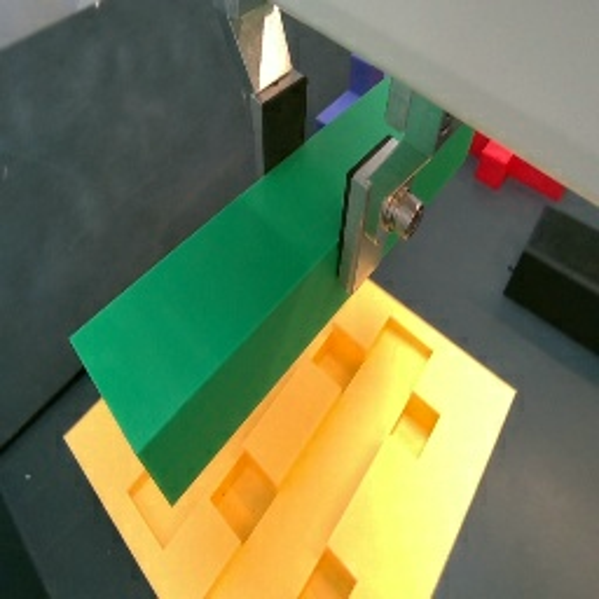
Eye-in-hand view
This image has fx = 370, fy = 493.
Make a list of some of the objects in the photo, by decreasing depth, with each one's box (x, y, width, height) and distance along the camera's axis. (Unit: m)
1. red plastic block: [470, 133, 94, 68], 0.439 m
2. blue plastic block: [316, 54, 68, 77], 0.426 m
3. black block: [505, 208, 94, 145], 0.330 m

